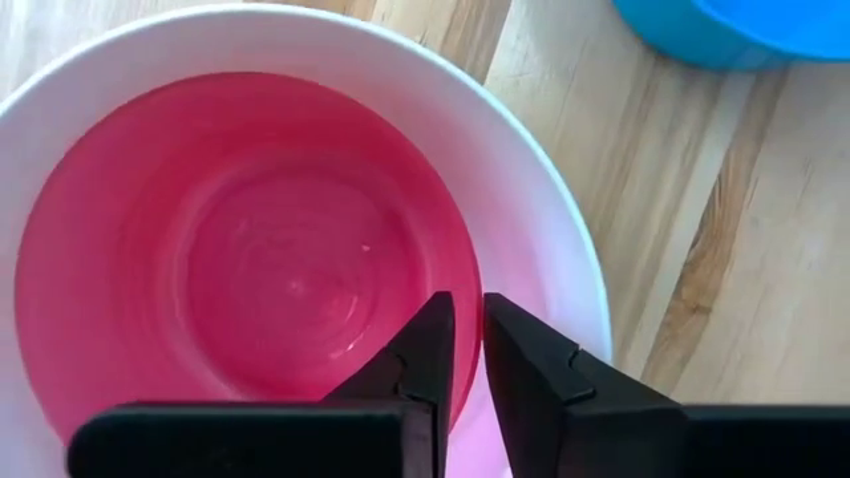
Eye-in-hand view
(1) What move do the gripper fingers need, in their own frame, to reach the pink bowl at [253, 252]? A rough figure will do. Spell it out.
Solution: left seven centimetres, up zero centimetres, forward four centimetres
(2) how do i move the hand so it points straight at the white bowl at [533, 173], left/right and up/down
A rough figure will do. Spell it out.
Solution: right one centimetre, up four centimetres
